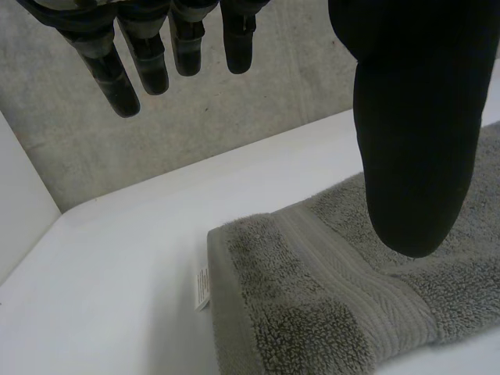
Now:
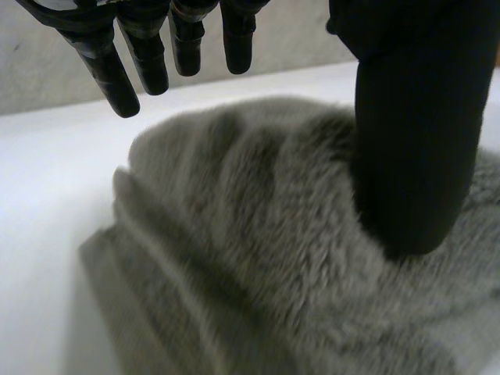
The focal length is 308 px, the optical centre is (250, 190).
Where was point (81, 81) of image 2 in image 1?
[218, 116]
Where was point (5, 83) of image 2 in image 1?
[165, 126]
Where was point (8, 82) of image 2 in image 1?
[167, 125]
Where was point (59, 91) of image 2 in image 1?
[202, 126]
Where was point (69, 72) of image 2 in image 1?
[209, 110]
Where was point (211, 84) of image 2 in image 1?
[325, 103]
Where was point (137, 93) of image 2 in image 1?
[263, 119]
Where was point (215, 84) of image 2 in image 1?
[329, 102]
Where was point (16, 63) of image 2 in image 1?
[172, 109]
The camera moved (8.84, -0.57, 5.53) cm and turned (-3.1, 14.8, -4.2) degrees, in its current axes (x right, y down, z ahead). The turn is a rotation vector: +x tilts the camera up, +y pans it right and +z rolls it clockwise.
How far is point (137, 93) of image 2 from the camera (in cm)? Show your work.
Same point in image 1: (263, 119)
Lens distortion: small
With the camera's turn undone = (263, 119) rotated by (3.1, -14.8, 4.2) degrees = (188, 98)
Parallax in x = 188 - 137 = 51 px
Pixels from centre = 188 - 250 = -62 px
Depth = (focal length * move right - pixels from centre * move ahead) / parallax = (308 * 8.84 - (-62) * 5.53) / 51 = (2722.72 - (-342.86)) / 51 = 3065.58 / 51 = 60.1 cm
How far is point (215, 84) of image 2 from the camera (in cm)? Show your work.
Same point in image 1: (329, 102)
Lens distortion: small
With the camera's turn undone = (329, 102) rotated by (3.1, -14.8, 4.2) degrees = (255, 90)
Parallax in x = 255 - 215 = 40 px
Pixels from centre = 255 - 250 = 5 px
Depth = (focal length * move right - pixels from centre * move ahead) / parallax = (308 * 8.84 - 5 * 5.53) / 40 = (2722.72 - 27.65) / 40 = 2695.07 / 40 = 67.4 cm
